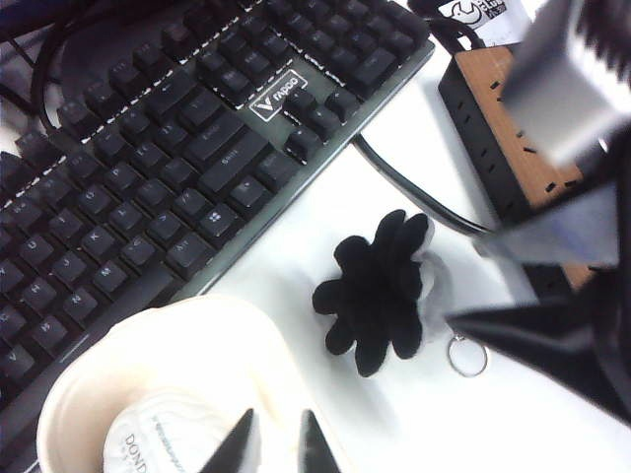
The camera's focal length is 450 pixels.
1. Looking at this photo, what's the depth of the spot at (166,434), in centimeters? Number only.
19.9
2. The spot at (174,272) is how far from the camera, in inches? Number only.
9.6
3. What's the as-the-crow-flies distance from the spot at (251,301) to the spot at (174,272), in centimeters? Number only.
5.2
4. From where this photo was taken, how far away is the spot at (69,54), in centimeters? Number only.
31.7
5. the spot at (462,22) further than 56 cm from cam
No.
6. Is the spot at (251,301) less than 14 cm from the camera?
No.
